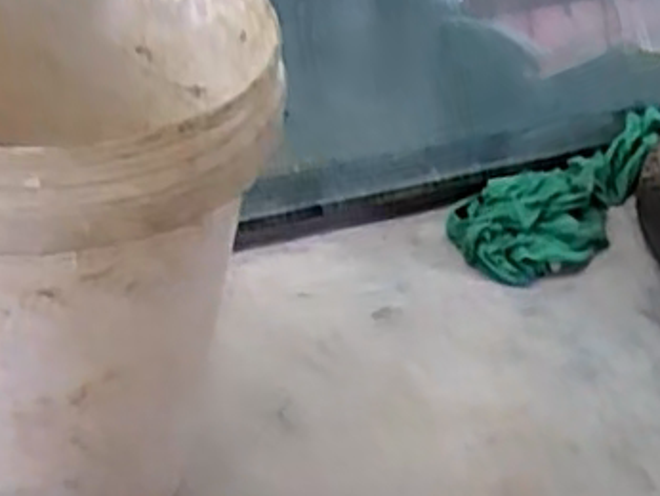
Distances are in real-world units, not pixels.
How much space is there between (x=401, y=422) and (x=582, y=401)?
0.539ft

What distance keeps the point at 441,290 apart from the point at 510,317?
0.069m

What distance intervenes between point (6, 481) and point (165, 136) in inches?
10.13

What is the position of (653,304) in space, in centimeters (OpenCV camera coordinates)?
(30.5, 5.3, 105.6)

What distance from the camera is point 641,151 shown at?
1.229m

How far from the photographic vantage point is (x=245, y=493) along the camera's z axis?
0.828 m

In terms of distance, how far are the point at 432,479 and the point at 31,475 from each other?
1.066 feet

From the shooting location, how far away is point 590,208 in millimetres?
1142

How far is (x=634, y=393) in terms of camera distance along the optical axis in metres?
0.962

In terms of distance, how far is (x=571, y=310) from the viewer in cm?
104.6

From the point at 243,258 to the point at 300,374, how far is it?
16.4 cm

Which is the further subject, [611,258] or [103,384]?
[611,258]

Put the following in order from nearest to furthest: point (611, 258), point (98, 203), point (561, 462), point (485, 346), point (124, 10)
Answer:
point (98, 203) → point (124, 10) → point (561, 462) → point (485, 346) → point (611, 258)

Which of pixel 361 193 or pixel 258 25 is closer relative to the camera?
pixel 258 25

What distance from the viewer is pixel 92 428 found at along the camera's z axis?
0.657 metres

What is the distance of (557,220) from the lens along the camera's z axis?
1114mm

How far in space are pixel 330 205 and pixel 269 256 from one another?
0.279 ft

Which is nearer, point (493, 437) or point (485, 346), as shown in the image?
point (493, 437)

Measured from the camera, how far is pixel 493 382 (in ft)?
3.111

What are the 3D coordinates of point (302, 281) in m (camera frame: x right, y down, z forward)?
(-0.027, 0.032, 1.050)

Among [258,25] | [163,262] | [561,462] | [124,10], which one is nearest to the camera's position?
[163,262]

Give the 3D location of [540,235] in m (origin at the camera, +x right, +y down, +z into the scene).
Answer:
(0.207, -0.012, 1.098)

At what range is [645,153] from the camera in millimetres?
1228
